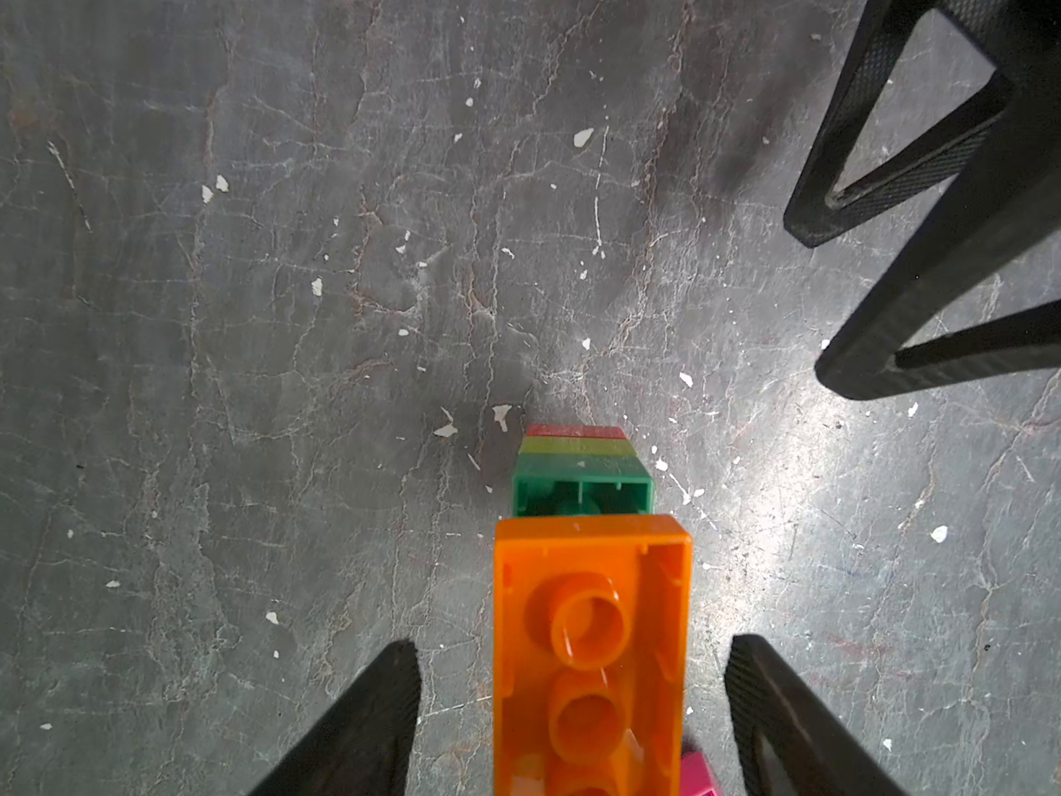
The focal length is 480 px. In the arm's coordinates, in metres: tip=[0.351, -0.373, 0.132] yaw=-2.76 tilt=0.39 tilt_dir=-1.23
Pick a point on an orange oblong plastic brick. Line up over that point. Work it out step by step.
Orange oblong plastic brick: pixel (593, 577)
Where the gripper would land: (575, 672)
Error right in the picture ≈ 0.002 m
Error up in the picture ≈ 0.024 m
Picture right, in the arm's axes = (cos(yaw), sin(yaw)) = (cos(-2.76), sin(-2.76)) = (-0.928, -0.372)
Picture up, in the arm's axes = (-sin(yaw), cos(yaw)) = (0.372, -0.928)
Move = error right * picture right + error up * picture up = 0.002 * (-0.928, -0.372) + 0.024 * (0.372, -0.928) = (0.007, -0.023) m
New position = tip + move = (0.351, -0.373) + (0.007, -0.023) = (0.358, -0.396) m
Distance to move = sqrt(0.007^2 + (-0.023)^2) = 0.024 m
Lined up already (within 0.02 m)? 0.024 >= 0.02, so no
